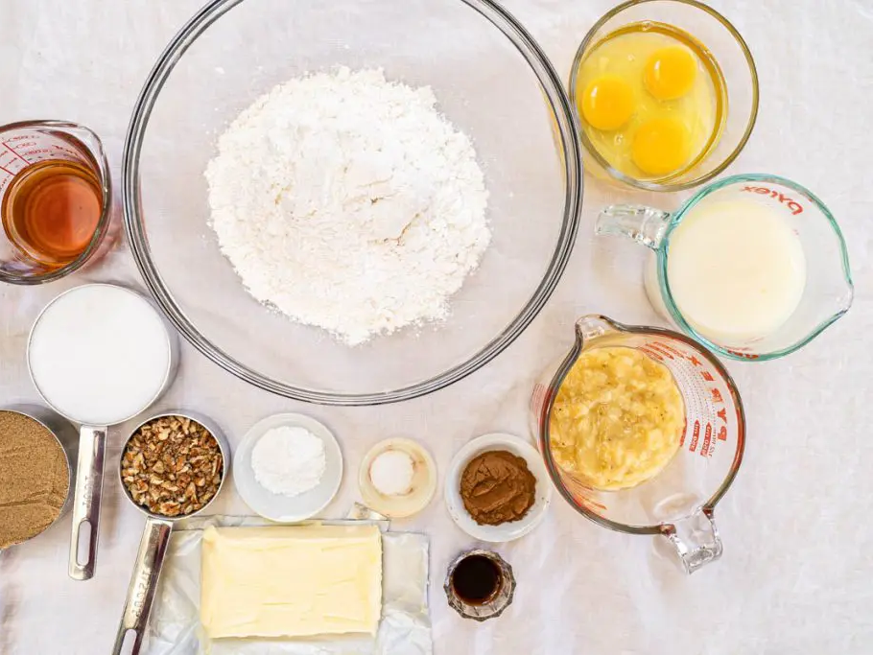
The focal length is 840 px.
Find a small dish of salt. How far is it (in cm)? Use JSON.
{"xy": [288, 467], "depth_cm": 52.9}
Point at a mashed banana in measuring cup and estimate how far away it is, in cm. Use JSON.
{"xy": [616, 418], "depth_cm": 49.8}
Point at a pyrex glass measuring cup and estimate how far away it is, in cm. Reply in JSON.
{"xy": [689, 465], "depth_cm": 50.9}
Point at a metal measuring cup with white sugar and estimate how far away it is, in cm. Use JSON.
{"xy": [98, 384], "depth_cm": 52.7}
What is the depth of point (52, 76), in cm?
53.6
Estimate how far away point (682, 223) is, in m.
0.491
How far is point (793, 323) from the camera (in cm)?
49.7
